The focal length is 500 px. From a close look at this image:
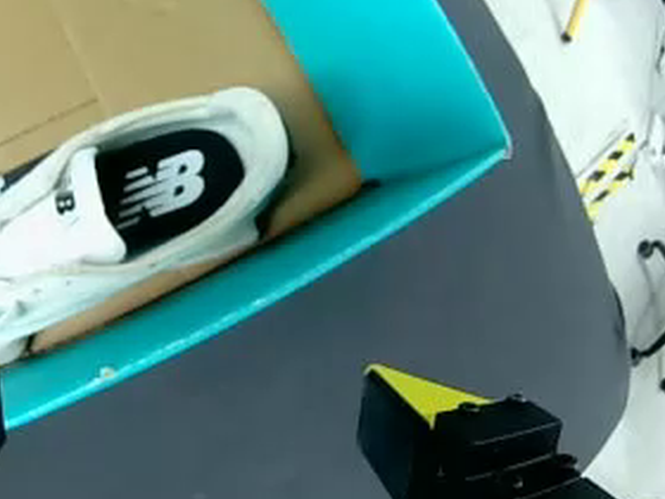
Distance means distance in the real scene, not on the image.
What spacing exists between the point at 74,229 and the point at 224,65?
184 millimetres

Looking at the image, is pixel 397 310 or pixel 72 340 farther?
pixel 397 310

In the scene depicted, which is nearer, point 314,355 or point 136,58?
point 136,58

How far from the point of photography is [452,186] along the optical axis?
21.0 cm

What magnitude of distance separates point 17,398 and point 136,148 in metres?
0.121

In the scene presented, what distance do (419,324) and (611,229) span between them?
61.64 inches

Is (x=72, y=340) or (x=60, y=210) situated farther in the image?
(x=72, y=340)

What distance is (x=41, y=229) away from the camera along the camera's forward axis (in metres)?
0.186

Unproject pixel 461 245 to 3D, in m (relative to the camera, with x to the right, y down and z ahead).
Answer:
(0.107, -0.001, 0.403)

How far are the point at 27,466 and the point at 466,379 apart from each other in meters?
0.340

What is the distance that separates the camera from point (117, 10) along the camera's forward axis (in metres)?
0.296

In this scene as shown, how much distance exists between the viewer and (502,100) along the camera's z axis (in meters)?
0.429

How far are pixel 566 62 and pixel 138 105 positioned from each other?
170.3 centimetres

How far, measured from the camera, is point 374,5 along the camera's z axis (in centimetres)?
24.6

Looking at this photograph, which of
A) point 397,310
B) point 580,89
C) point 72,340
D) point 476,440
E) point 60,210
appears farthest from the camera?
point 580,89

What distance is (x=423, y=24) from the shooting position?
0.227 meters

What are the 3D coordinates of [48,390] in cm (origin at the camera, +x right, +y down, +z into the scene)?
(-10.0, 5.5, 15.8)

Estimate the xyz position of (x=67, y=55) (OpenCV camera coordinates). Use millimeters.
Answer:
(-172, -130, 283)

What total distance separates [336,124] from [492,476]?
29.6 centimetres

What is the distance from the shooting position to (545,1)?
5.143ft

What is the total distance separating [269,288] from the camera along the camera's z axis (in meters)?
0.186

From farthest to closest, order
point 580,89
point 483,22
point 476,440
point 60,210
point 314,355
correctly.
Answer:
point 580,89 > point 483,22 > point 314,355 > point 60,210 > point 476,440

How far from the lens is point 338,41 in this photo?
0.290 metres
